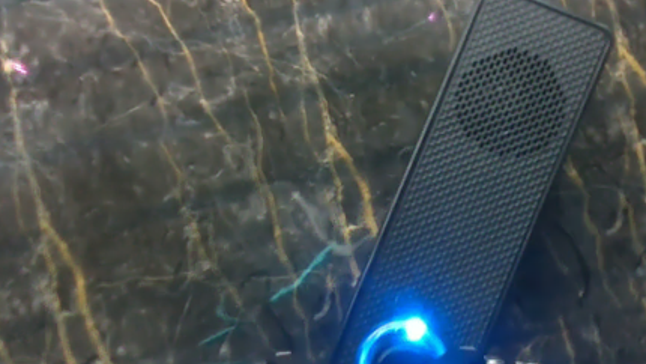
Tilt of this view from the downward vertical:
7 degrees
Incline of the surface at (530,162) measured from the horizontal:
3 degrees
